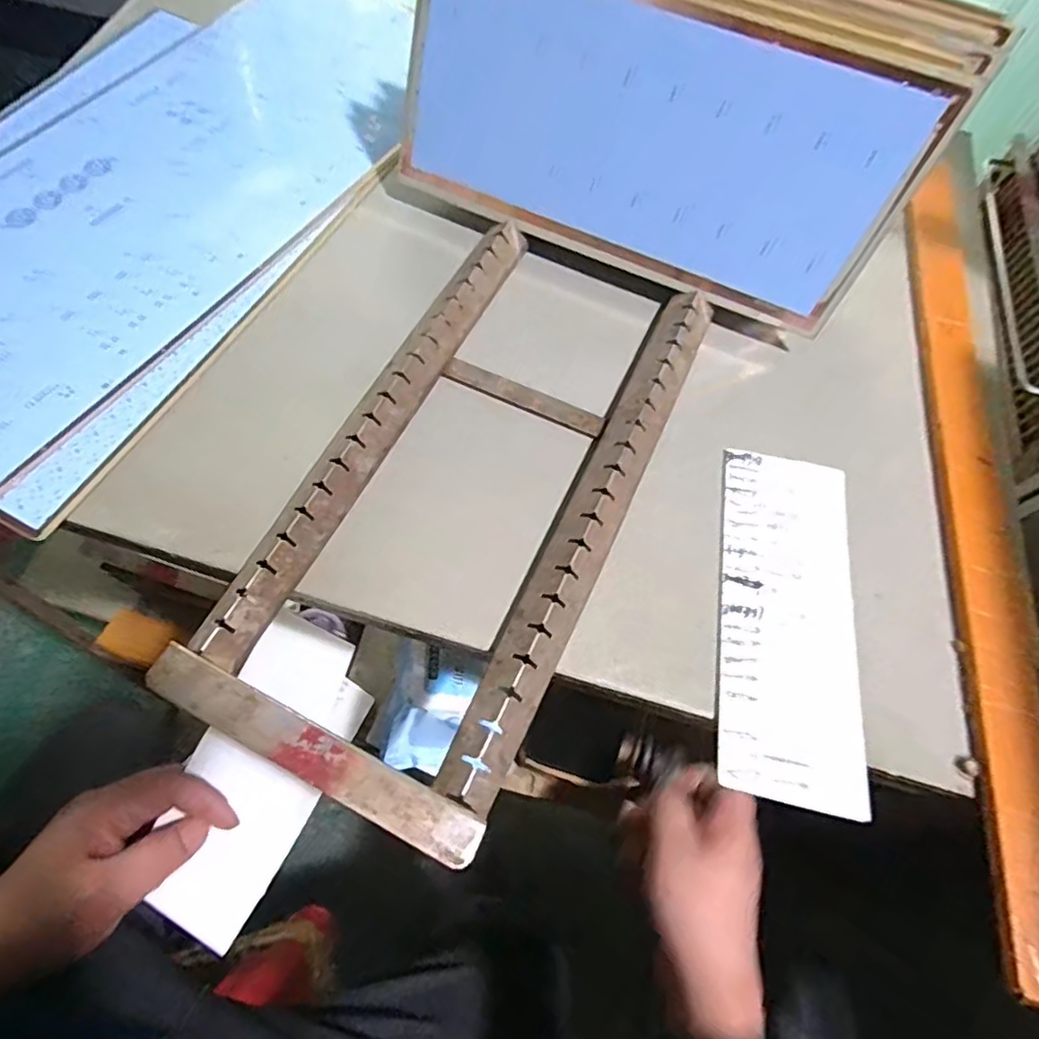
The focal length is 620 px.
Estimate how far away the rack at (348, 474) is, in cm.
38.0
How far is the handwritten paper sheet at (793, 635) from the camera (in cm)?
36.0
